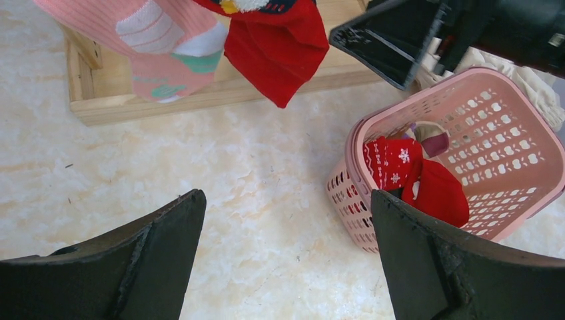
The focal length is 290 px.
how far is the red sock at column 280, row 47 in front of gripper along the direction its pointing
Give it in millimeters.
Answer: 118 millimeters
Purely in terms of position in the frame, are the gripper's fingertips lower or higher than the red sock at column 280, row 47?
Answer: lower
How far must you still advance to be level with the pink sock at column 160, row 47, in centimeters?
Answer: 13.6 centimeters
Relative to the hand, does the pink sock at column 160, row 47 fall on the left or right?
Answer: left
